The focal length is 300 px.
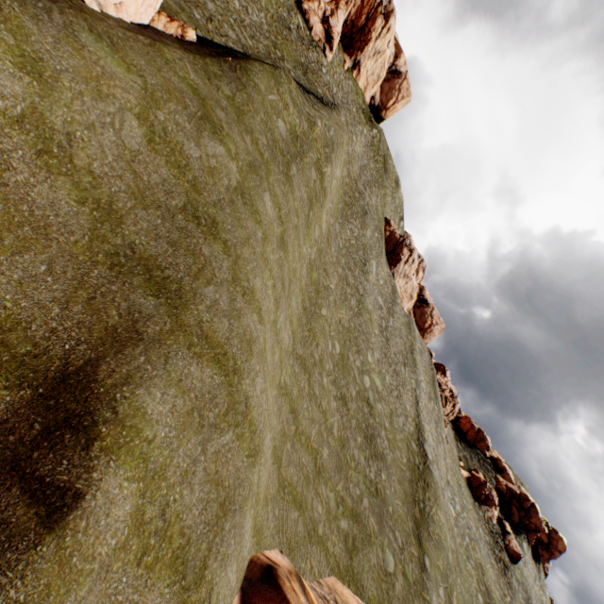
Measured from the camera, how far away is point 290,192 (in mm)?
19094

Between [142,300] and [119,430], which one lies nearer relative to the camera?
[119,430]

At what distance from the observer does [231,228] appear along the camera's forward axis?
12.3 m

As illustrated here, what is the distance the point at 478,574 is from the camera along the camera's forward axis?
36.2 metres

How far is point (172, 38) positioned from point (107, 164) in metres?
11.5

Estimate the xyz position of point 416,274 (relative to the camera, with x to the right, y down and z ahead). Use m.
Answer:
(29.88, -7.25, 78.69)

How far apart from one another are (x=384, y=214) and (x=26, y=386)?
6101cm

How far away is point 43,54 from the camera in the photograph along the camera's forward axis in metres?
7.73

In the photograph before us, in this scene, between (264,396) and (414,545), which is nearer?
(264,396)

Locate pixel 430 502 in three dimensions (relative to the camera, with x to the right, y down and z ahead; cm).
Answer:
(1233, 1920, 2891)

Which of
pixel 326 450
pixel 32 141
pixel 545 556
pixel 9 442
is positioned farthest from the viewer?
pixel 545 556

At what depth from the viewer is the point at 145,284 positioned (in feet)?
28.2

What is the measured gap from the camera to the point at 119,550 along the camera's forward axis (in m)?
6.54

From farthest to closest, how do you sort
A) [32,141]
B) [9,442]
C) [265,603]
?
[265,603]
[32,141]
[9,442]

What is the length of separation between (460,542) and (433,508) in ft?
42.5

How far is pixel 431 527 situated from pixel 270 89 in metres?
37.6

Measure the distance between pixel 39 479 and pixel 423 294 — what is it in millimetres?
62110

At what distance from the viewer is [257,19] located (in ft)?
106

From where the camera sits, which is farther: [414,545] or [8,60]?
[414,545]

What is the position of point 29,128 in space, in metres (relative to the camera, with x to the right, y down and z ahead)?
(-6.48, -4.12, 7.19)

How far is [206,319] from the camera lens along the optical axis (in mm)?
9719

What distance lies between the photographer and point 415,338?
171 ft

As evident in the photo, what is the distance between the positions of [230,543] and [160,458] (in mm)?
4203
